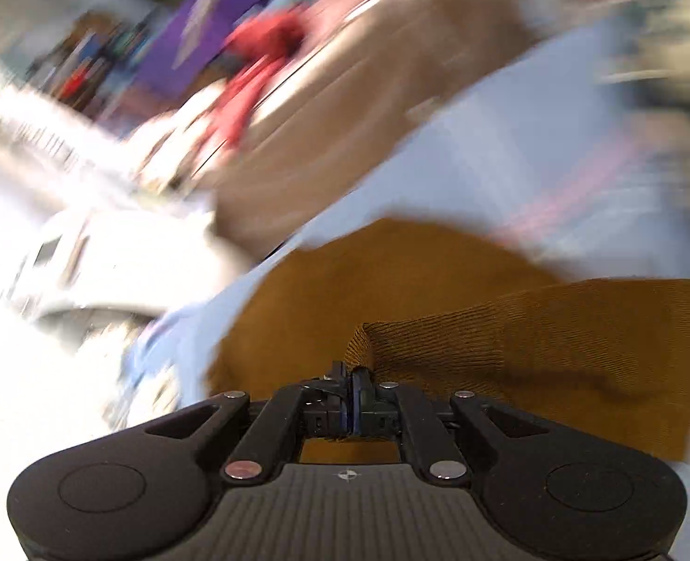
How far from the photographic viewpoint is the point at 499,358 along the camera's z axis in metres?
0.16

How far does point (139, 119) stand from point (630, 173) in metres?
2.34

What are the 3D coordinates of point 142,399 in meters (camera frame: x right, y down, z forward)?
(-0.444, 0.257, 0.640)

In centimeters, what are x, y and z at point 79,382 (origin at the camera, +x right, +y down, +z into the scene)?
(-75.7, 28.6, 74.9)

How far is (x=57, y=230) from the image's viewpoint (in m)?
0.85

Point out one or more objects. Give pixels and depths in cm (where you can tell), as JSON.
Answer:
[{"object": "brown sweater", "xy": [557, 344]}, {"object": "sheet", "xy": [510, 157], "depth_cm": 29.3}]

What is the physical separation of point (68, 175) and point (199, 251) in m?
0.59

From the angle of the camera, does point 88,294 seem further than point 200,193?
No

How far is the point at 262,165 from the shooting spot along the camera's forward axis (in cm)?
110.3

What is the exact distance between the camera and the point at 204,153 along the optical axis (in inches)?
44.31

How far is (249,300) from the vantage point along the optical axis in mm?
508

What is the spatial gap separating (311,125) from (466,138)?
2.534ft

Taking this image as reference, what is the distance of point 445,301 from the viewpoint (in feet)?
0.96

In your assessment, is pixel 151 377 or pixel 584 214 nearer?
pixel 584 214

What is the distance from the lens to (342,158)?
112.4 centimetres

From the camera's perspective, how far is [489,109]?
33.1 centimetres

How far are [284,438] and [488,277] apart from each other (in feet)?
0.82

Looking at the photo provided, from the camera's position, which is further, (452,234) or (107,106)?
(107,106)
